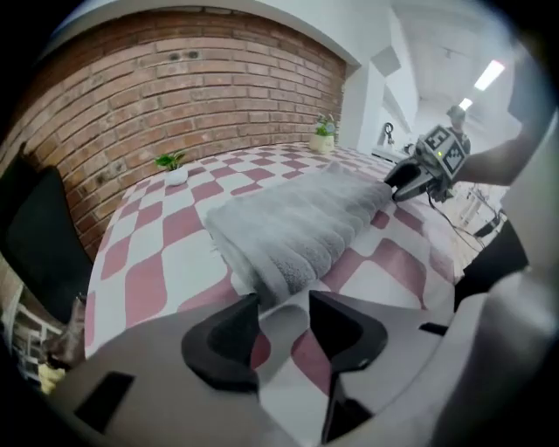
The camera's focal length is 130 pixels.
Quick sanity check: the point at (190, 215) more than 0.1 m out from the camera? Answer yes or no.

Yes.

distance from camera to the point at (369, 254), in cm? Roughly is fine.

Approx. 15 cm.

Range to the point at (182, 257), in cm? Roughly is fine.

Approx. 14 cm.

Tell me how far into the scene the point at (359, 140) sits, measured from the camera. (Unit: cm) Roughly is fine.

Approx. 88 cm.

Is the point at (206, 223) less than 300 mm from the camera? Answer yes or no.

Yes.

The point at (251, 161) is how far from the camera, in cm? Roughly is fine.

Approx. 41 cm.

